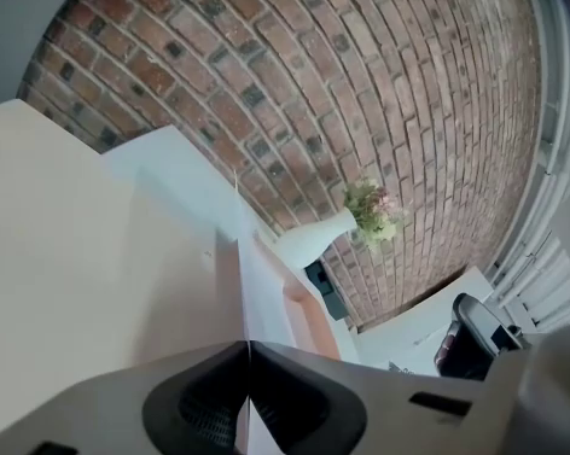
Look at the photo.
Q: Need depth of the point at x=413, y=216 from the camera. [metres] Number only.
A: 0.744
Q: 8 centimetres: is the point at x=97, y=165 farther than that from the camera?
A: yes
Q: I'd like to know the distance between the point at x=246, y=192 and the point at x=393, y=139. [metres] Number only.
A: 0.456
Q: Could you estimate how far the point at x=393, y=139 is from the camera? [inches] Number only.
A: 20.0
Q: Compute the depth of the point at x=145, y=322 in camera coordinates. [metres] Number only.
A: 0.090
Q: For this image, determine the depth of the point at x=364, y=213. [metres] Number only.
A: 0.433
